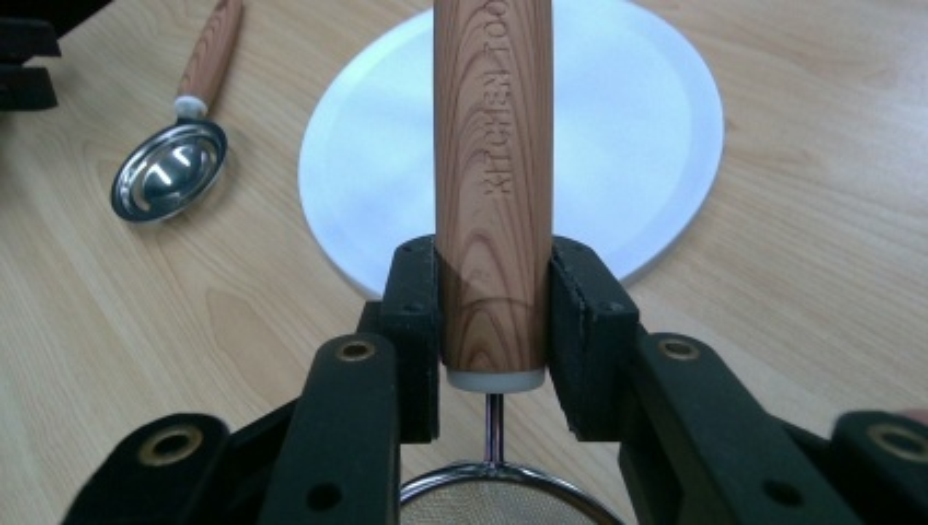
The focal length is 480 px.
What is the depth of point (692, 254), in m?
0.196
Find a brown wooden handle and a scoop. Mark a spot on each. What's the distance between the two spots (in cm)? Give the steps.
Brown wooden handle: pixel (493, 75), depth ≈ 9.1 cm
Scoop: pixel (169, 171), depth ≈ 26.8 cm
Difference across the image ≈ 17.3 cm
Depth difference = 26.8 - 9.1 = 17.7 cm
Distance = sqrt(difference across the image^2 + depth difference^2) = sqrt(17.3^2 + 17.7^2) = 24.8 cm
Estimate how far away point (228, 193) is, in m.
0.267
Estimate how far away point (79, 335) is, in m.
0.242
